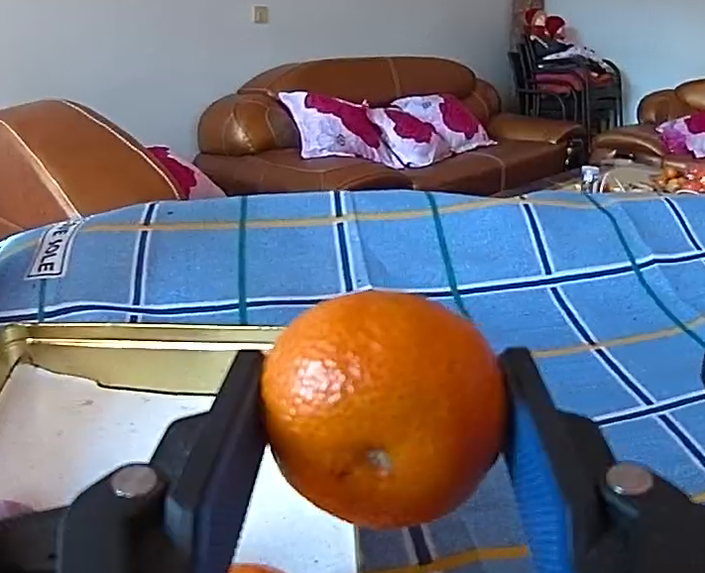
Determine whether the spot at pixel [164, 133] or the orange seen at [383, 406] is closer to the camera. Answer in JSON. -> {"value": "orange seen at [383, 406]"}
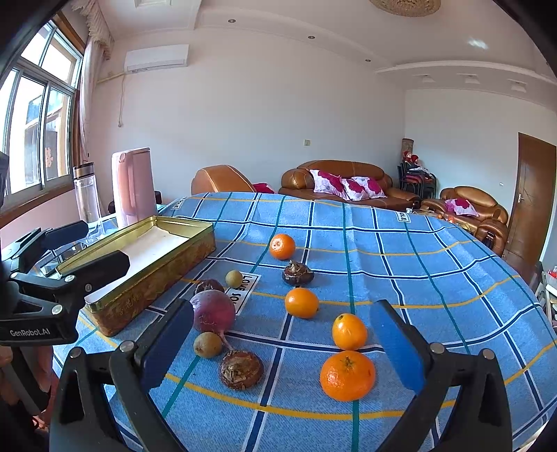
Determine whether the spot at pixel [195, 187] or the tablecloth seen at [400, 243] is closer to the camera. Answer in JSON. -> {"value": "tablecloth seen at [400, 243]"}
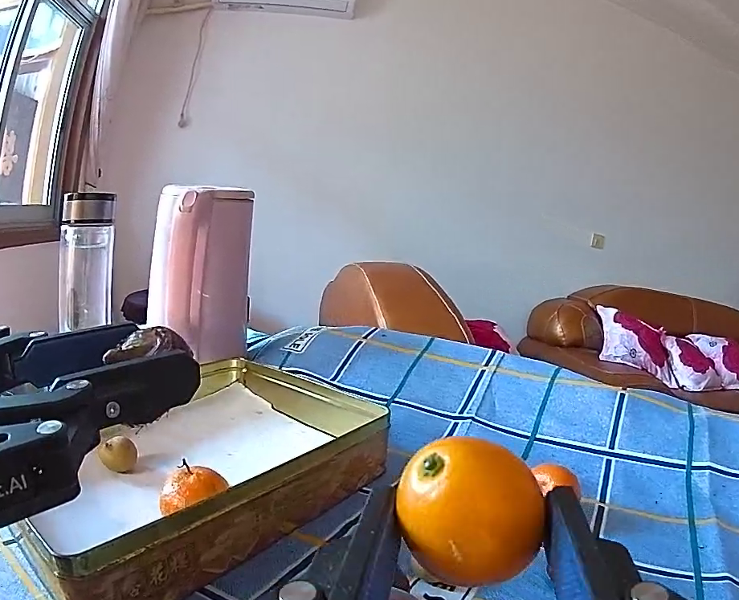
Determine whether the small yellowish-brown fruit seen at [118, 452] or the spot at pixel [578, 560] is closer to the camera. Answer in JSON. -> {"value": "spot at pixel [578, 560]"}
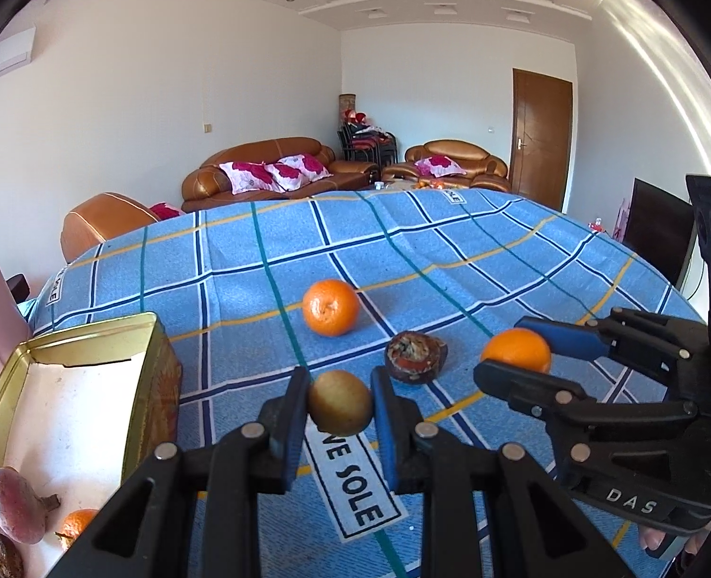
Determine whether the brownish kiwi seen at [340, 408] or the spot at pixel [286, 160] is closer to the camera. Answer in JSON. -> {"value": "brownish kiwi seen at [340, 408]"}
